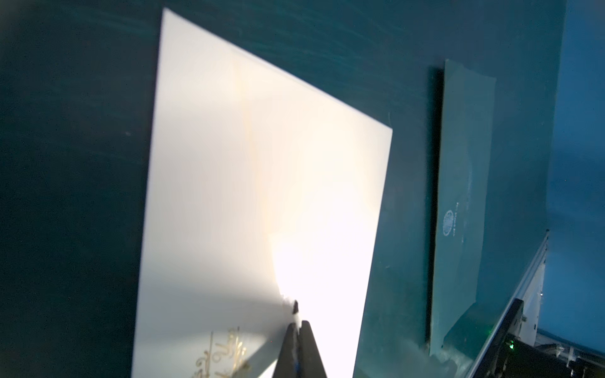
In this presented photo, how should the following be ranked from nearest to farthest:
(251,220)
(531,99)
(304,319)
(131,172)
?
(131,172)
(251,220)
(304,319)
(531,99)

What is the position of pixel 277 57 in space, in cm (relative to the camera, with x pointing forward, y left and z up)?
(8.2, 0.8, 5.2)

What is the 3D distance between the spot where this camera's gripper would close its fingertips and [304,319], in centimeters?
1.3

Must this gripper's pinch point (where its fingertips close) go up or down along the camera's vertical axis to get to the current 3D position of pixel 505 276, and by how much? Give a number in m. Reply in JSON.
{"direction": "down", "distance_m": 0.050}

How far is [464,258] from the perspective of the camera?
207mm

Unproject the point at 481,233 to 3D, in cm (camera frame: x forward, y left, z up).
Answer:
(22.5, -19.4, -3.1)

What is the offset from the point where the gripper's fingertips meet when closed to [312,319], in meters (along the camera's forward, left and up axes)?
(0.014, -0.007, -0.006)

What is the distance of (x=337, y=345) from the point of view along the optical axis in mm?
122

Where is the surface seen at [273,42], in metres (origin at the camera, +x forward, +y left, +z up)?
(0.080, 0.010, 0.056)

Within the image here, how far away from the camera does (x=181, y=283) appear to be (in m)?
0.073

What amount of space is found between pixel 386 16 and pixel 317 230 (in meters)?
0.110

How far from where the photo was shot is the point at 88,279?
2.37 inches

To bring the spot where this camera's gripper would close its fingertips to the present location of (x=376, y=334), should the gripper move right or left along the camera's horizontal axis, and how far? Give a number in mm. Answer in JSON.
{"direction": "right", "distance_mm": 52}

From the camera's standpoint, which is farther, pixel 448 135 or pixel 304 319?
pixel 448 135

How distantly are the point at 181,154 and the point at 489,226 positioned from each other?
1.007 feet

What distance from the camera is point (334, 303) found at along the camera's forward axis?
0.116 metres

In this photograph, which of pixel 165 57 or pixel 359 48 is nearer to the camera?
pixel 165 57

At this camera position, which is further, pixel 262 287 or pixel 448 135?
pixel 448 135

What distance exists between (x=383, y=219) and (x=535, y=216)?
1.365 feet

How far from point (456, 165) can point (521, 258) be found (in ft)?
1.025

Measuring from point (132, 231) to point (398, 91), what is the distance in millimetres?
140

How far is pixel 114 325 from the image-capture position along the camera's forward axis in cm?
6.5

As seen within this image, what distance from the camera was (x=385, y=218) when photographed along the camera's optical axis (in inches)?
5.17

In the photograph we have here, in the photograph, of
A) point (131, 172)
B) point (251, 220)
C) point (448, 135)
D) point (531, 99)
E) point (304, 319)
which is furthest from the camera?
point (531, 99)

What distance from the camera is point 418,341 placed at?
0.178 metres

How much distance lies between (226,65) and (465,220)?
8.89 inches

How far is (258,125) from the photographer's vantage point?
3.17 inches
